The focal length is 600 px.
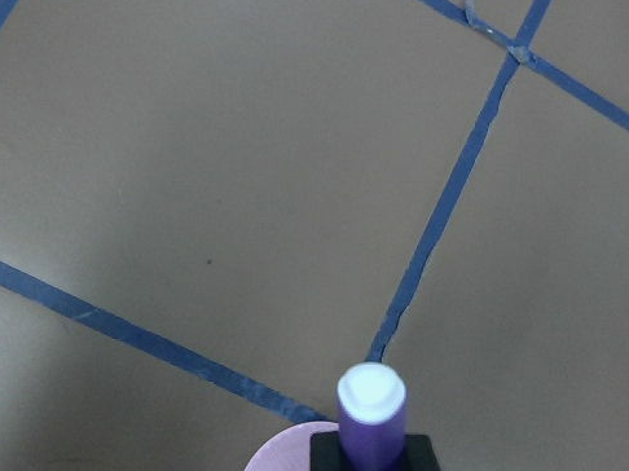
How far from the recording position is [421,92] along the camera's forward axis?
0.339 m

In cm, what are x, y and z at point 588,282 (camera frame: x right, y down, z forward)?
(16.0, 2.8, 34.8)

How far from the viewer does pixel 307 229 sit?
0.316 meters

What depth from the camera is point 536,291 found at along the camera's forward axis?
34.0cm

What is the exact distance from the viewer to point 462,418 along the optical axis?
321 mm

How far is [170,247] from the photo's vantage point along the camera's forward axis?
300mm

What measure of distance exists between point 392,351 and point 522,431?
8.8cm

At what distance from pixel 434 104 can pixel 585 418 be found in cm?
19.9

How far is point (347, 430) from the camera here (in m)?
0.133

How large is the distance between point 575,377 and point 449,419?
0.264ft

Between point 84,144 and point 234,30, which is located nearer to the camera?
point 84,144

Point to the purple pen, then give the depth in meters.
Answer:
[370,449], 0.133 meters

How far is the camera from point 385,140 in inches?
13.05

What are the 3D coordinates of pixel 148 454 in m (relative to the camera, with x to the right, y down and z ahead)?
(-0.080, 0.105, 0.286)

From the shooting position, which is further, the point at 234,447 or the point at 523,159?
the point at 523,159

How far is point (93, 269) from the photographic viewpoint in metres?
0.291

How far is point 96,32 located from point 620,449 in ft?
1.198

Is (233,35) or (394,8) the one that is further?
(394,8)
